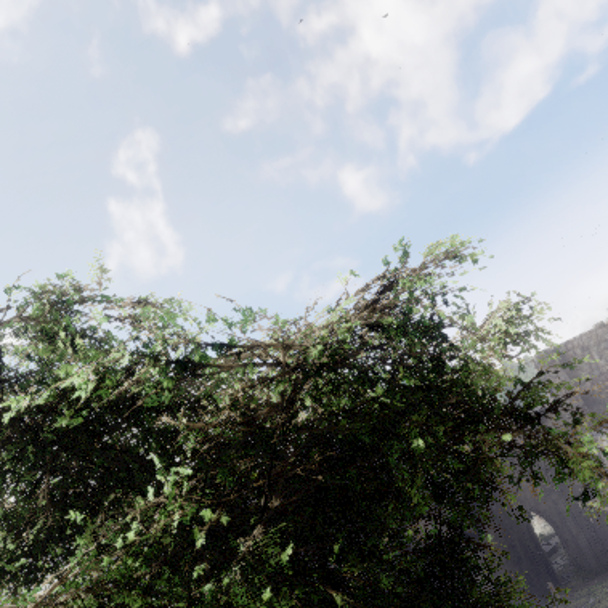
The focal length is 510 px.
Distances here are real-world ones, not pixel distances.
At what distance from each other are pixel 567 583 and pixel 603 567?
8.35 feet

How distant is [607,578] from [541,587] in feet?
14.2

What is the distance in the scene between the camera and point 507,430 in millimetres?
5649

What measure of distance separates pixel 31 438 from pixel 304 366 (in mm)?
3385

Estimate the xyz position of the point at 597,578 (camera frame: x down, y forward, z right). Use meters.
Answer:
(16.46, 33.46, 18.04)

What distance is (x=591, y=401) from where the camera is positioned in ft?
121

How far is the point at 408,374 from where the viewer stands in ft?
20.5

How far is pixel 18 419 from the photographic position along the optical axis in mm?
5643

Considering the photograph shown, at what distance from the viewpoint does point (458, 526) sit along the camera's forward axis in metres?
7.68

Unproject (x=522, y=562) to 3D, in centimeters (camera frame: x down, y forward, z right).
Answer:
(1653, 3567, 1433)

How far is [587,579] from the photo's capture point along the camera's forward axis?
33613 millimetres

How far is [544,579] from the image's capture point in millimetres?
35723

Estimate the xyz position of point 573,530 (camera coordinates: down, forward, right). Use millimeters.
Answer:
(14568, 35678, 17834)

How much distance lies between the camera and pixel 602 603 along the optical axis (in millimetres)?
27784

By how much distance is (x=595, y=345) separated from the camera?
37.3 meters
